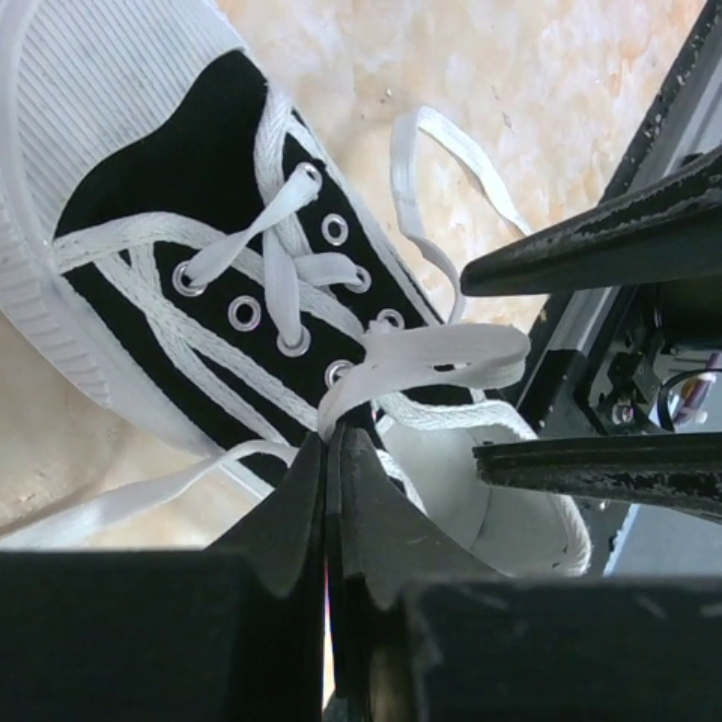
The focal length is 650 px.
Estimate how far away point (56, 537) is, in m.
0.190
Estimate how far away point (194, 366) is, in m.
0.164
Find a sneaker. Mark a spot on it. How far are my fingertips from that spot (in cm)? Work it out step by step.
Where the fingertips would meet: pixel (338, 445), depth ≈ 14.9 cm
Sneaker: pixel (175, 244), depth ≈ 15.8 cm
Forward = object depth − fingertip depth = 15.8 − 14.9 = 0.9 cm
Right of the fingertips ≈ -4.0 cm
Down from the fingertips ≈ -4.8 cm
Distance = √(forward² + right² + down²) = √(0.9² + (-4.0)² + (-4.8)²) = 6.3 cm
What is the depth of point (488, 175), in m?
0.294
